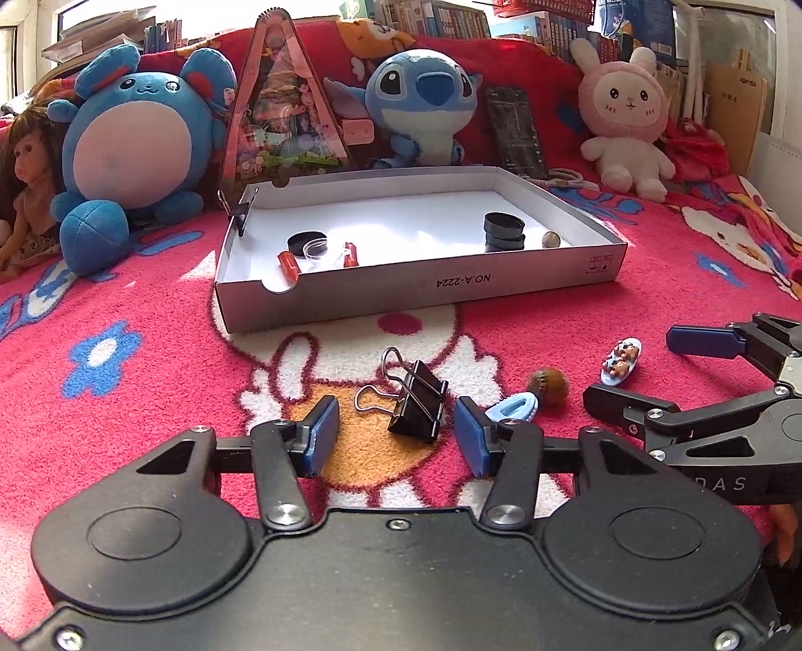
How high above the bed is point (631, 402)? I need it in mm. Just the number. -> 21
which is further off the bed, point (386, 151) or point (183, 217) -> point (386, 151)
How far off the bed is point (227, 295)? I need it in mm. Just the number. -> 28
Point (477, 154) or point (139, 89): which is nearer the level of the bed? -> point (477, 154)
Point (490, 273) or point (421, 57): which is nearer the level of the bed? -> point (490, 273)
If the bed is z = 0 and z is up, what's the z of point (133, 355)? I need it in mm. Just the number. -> 0
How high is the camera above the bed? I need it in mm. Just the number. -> 136
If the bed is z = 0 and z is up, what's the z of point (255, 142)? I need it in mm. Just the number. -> 66
